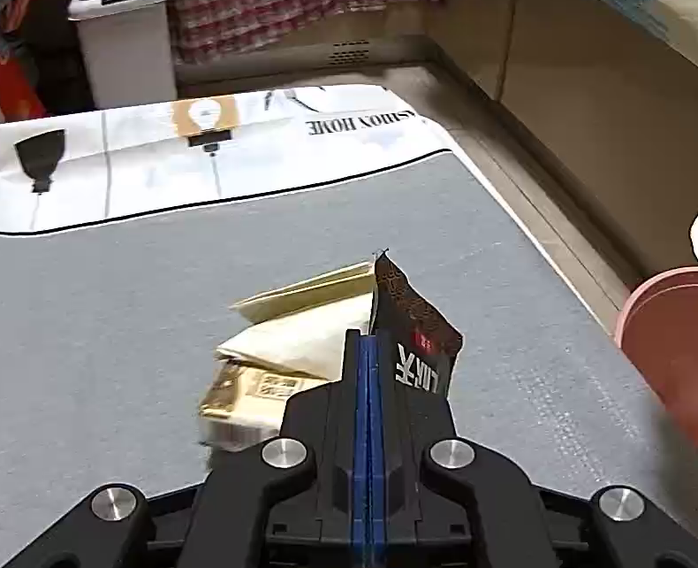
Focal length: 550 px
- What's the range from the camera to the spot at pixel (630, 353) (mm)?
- 438 mm, roughly.
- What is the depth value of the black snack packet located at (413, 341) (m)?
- Depth: 0.142 m.
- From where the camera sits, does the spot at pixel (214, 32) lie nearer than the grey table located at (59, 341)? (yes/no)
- no
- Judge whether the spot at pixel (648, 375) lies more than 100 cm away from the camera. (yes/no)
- no
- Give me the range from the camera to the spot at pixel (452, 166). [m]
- The camera is 0.441 m from the spot at pixel (452, 166).
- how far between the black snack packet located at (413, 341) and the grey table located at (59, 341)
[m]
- That's roughly 0.268 m.
